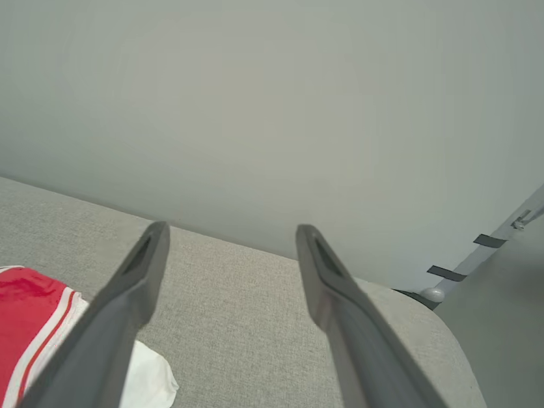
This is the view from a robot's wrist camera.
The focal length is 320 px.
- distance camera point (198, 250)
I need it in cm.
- 38.4 centimeters or so.
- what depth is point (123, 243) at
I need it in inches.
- About 13.8 inches from the camera.
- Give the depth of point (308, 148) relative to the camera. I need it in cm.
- 49.7 centimeters or so.
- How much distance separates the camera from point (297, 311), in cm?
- The depth is 36.2 centimeters.
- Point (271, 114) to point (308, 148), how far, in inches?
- approx 3.0 inches
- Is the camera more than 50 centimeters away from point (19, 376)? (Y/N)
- N
